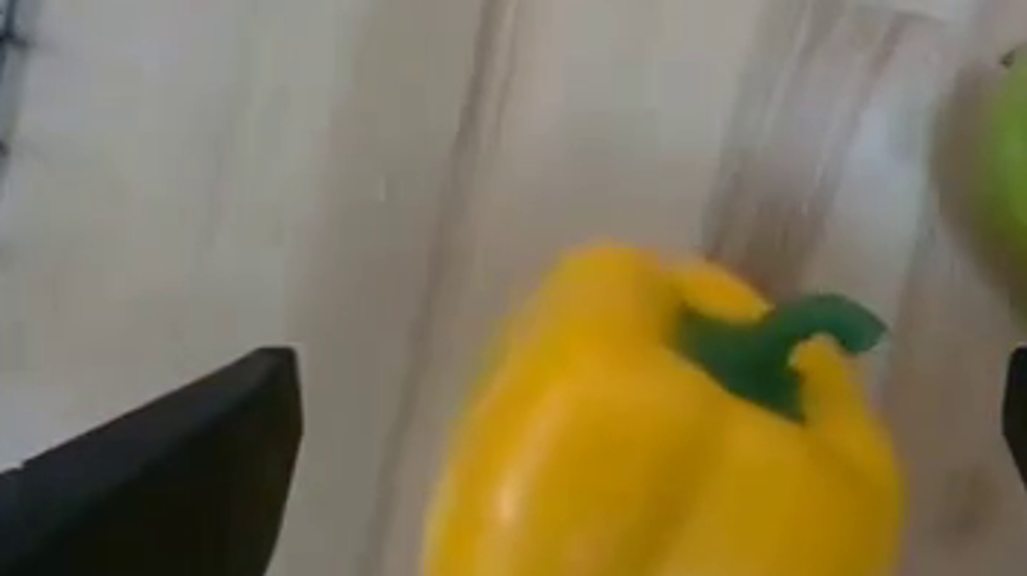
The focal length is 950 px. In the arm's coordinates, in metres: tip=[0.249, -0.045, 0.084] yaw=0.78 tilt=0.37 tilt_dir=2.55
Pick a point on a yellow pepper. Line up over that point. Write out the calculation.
Yellow pepper: pixel (665, 510)
Going straight down, the gripper lands at: (658, 352)
Error right in the picture: about 0.001 m
Error up in the picture: about -0.023 m
Picture right, in the arm's axes = (cos(yaw), sin(yaw)) = (cos(0.78), sin(0.78)) = (0.711, 0.703)
Picture up, in the arm's axes = (-sin(yaw), cos(yaw)) = (-0.703, 0.711)
Move = error right * picture right + error up * picture up = 0.001 * (0.711, 0.703) + (-0.023) * (-0.703, 0.711) = (0.017, -0.016) m
Target = tip + move = (0.249, -0.045) + (0.017, -0.016) = (0.266, -0.061) m
Distance to move = sqrt(0.017^2 + (-0.016)^2) = 0.023 m
Lined up before moving (within 0.02 m)? 0.023 >= 0.02, so no
